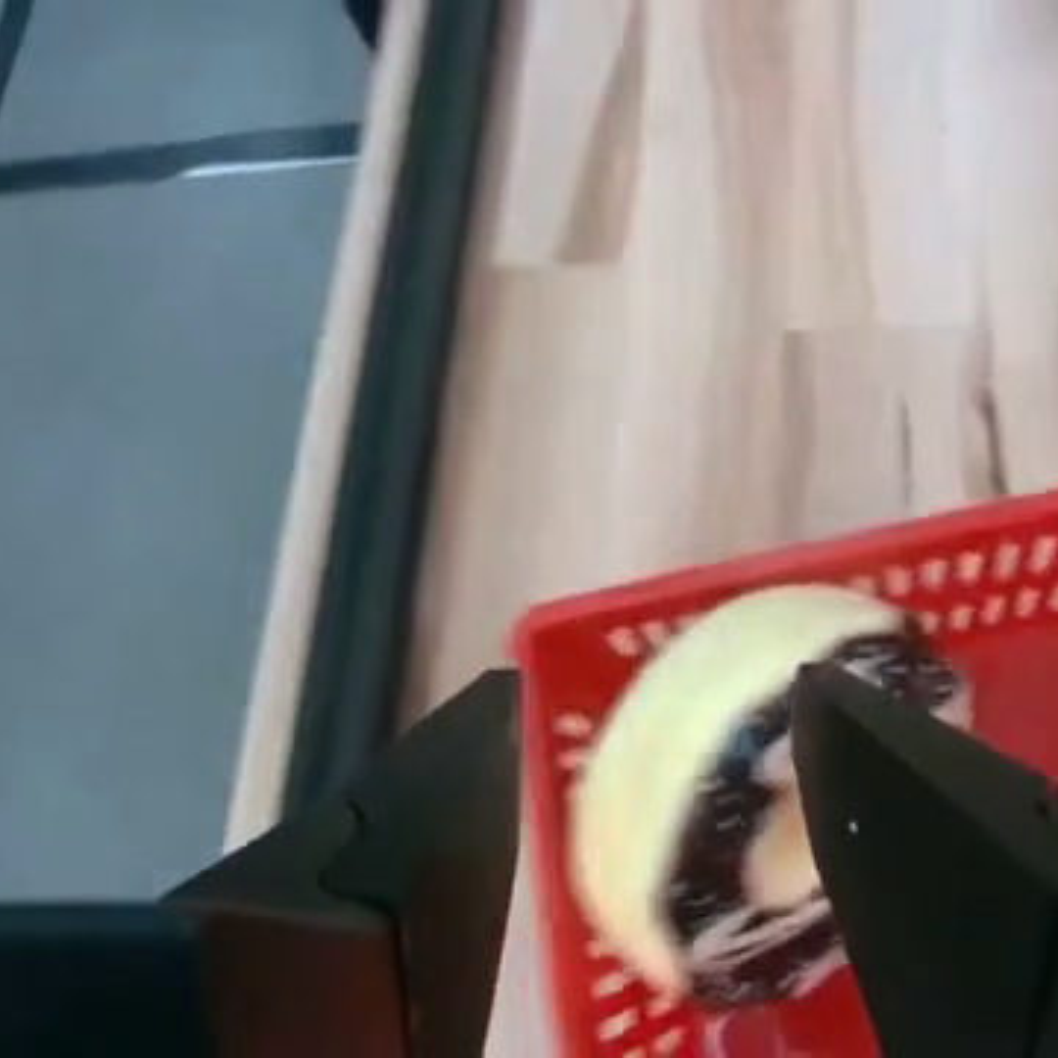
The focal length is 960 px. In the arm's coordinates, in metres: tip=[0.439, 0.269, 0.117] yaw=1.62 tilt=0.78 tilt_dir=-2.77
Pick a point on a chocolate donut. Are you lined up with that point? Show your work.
Chocolate donut: pixel (689, 850)
Where the gripper would land if it went straight down: (728, 756)
Gap right in the image ≈ -0.008 m
Gap up in the image ≈ -0.014 m
Image right, in the arm's axes = (cos(yaw), sin(yaw)) = (cos(1.62), sin(1.62)) = (-0.049, 0.999)
Image up, in the arm's axes = (-sin(yaw), cos(yaw)) = (-0.999, -0.049)
Move = gap right * image right + gap up * image up = -0.008 * (-0.049, 0.999) + (-0.014) * (-0.999, -0.049) = (0.014, -0.007) m
New position = tip + move = (0.439, 0.269) + (0.014, -0.007) = (0.453, 0.262) m
Length of the move = sqrt(0.014^2 + (-0.007)^2) = 0.016 m
Lined up (within 0.02 m)? 0.016 < 0.02, so yes
